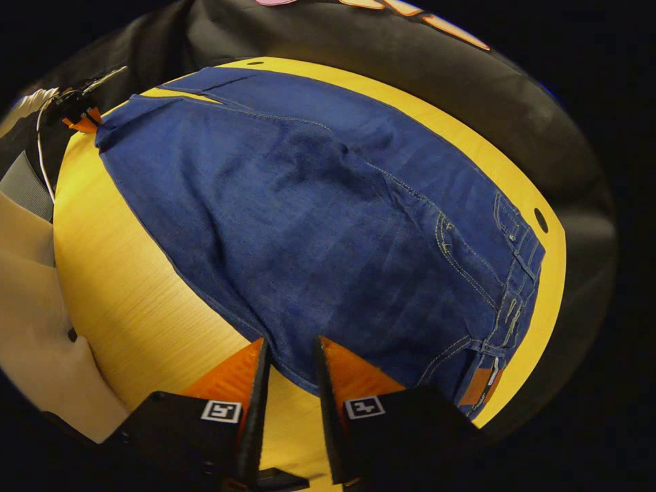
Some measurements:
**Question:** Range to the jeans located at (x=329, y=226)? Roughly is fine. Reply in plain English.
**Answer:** Somewhere near 17 cm.

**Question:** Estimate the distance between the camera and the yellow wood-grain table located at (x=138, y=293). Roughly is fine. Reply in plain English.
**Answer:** Looks like 14 cm.

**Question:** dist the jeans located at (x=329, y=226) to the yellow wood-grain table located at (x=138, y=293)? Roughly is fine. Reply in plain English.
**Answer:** 19 cm

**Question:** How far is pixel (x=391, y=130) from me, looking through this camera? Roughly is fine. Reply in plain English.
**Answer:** Roughly 24 cm.

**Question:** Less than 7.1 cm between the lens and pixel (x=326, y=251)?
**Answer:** no

